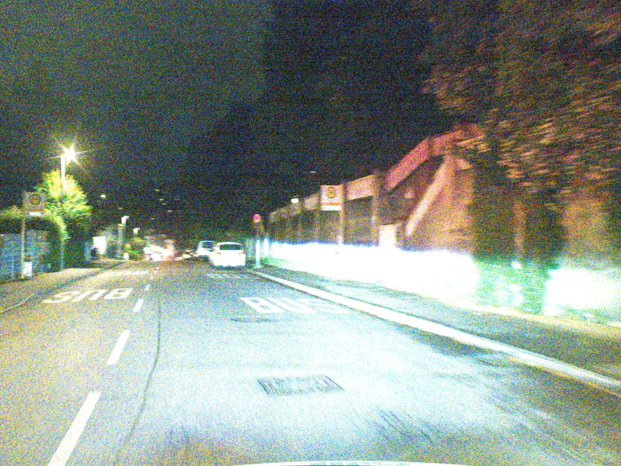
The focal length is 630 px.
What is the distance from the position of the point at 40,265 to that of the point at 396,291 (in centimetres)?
1935

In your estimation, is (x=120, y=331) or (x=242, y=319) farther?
(x=242, y=319)

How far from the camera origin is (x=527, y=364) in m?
7.74

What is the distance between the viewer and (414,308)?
13.3m

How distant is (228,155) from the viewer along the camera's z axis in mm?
67293

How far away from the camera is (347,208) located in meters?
24.0

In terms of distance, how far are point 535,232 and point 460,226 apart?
3.00 meters

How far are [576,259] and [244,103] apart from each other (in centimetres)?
5804

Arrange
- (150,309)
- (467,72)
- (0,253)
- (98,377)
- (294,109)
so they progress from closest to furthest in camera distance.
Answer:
(98,377)
(467,72)
(150,309)
(0,253)
(294,109)

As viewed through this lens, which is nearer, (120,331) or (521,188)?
(120,331)

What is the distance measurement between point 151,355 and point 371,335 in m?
3.58

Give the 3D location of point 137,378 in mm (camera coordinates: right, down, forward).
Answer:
(-1946, 1560, 7145)

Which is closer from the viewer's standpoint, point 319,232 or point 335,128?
point 335,128

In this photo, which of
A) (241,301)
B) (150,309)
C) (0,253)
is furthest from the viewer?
(0,253)

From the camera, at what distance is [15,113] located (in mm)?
45258

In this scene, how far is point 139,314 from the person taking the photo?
13357 mm

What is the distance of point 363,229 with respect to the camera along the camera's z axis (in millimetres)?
22071

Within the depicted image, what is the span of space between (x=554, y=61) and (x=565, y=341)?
395 centimetres

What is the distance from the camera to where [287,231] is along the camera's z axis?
116ft

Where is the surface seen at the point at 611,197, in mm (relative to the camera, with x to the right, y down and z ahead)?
(4605, -515, 9484)

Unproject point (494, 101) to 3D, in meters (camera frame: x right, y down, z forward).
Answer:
(3.76, -2.56, 12.74)

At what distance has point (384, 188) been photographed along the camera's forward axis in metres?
20.6

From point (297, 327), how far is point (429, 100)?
1306 centimetres
